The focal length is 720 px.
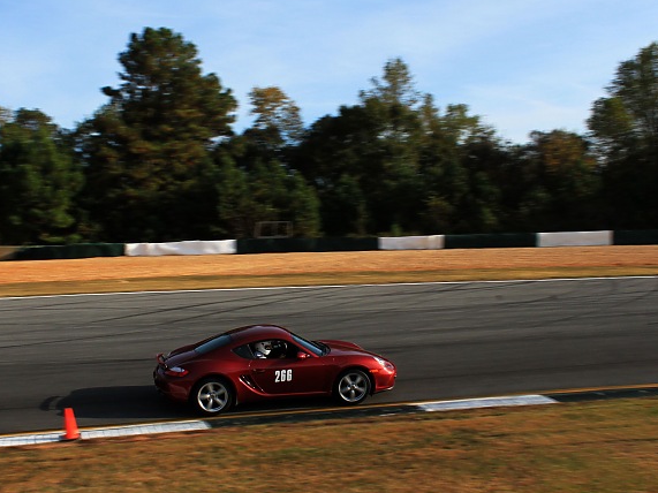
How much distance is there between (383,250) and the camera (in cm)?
3738

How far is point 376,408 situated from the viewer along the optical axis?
9722mm

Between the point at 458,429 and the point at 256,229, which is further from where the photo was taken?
the point at 256,229

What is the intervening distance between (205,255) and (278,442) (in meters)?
29.6

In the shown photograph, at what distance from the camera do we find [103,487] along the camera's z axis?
20.4ft

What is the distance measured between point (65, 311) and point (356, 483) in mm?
13189

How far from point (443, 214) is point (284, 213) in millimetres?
10973

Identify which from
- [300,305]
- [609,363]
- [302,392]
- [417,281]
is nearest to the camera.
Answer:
[302,392]

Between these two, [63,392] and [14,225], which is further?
[14,225]

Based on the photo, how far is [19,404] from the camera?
32.3 feet

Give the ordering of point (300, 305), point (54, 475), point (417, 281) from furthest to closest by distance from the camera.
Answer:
1. point (417, 281)
2. point (300, 305)
3. point (54, 475)

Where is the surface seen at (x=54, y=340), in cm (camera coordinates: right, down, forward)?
(-539, 185, 1403)

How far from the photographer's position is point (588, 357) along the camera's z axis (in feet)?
41.8

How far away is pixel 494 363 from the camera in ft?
40.1

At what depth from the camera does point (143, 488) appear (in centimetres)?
617

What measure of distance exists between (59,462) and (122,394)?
134 inches

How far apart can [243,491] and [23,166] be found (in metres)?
44.5

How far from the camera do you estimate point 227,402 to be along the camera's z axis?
31.1 feet

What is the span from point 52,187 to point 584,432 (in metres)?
44.4

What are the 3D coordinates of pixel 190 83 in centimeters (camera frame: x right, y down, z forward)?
(-1020, -1200, 5346)

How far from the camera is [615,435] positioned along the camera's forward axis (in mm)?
7726

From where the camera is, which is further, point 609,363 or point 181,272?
point 181,272

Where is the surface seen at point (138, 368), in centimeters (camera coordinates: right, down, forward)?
(-318, 204, 1198)
